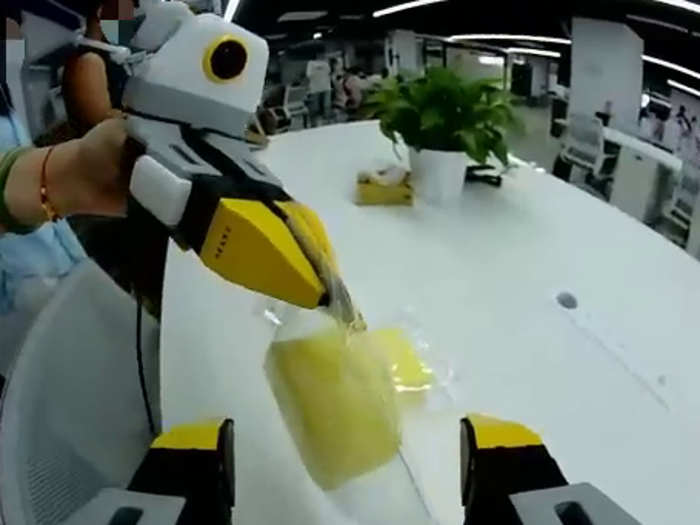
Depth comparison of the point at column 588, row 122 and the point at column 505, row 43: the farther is the point at column 505, row 43.
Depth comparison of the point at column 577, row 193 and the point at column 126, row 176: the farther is the point at column 577, row 193.
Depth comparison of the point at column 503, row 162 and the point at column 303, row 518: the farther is the point at column 503, row 162.
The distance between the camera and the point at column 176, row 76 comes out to 12.9 cm.
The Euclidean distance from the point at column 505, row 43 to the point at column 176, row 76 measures 581.2 cm.
